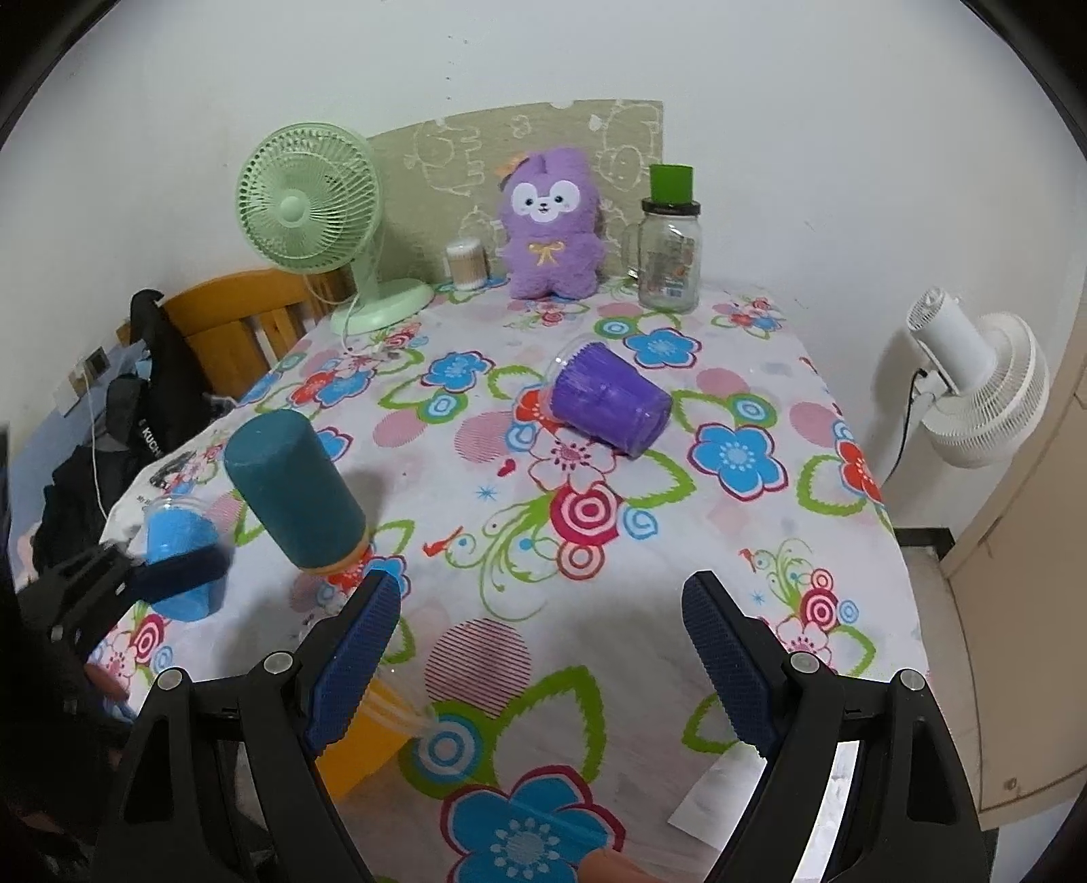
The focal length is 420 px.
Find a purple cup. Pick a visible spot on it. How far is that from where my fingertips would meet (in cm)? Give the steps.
Where the fingertips would meet: pixel (543, 579), depth: about 12.9 cm
Purple cup: pixel (609, 401), depth: about 28.1 cm
Ahead = object depth - fingertip depth = 28.1 - 12.9 = 15.2 cm
Right of the fingertips: about 4.6 cm
Down from the fingertips: about -8.0 cm
Straight-line distance = sqrt(ahead^2 + right^2 + down^2) = sqrt(15.2^2 + 4.6^2 + (-8.0)^2) = 17.8 cm
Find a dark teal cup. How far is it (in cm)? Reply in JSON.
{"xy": [296, 493], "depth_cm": 20.7}
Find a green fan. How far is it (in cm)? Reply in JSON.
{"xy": [309, 206], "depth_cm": 37.0}
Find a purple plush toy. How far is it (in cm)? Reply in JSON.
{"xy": [551, 228], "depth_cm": 47.1}
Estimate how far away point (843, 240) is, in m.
0.452
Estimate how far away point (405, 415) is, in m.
0.374
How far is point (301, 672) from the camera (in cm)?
6.6
